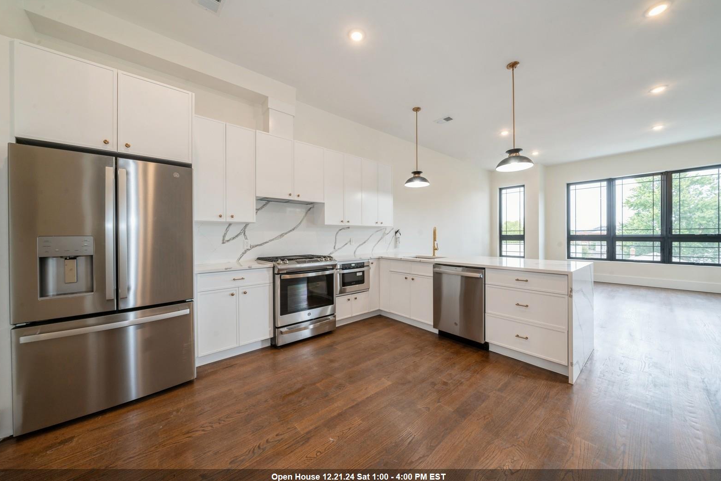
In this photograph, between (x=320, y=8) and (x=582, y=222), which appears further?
(x=582, y=222)

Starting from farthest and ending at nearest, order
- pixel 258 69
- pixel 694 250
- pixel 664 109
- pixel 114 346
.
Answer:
pixel 694 250, pixel 664 109, pixel 258 69, pixel 114 346

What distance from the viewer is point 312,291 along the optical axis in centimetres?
323

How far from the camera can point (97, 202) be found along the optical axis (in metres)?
1.86

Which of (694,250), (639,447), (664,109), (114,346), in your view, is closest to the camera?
(639,447)

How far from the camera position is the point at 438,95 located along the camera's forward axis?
358cm

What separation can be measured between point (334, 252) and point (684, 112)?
227 inches

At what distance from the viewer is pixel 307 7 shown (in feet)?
7.26

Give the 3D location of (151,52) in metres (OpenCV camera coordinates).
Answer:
(-1.97, -1.78, 2.53)

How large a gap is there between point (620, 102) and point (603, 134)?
61.5 inches

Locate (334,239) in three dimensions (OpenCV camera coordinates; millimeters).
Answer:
(-407, -14, 4184)

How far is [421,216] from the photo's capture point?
18.6 feet

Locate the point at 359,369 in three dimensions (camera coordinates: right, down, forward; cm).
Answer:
(-1, 121, 253)

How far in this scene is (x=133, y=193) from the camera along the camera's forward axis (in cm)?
198

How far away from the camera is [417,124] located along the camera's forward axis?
4487 mm

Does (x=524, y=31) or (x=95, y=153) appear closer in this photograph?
(x=95, y=153)

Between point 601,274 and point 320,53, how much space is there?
8.13m

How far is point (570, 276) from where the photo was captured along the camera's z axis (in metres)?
2.23

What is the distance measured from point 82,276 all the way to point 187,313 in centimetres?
71

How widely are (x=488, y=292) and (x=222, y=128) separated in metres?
3.25

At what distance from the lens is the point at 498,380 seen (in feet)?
7.62

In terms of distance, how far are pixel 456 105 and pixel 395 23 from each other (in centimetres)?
185

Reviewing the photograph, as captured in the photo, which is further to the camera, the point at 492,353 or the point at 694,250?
the point at 694,250
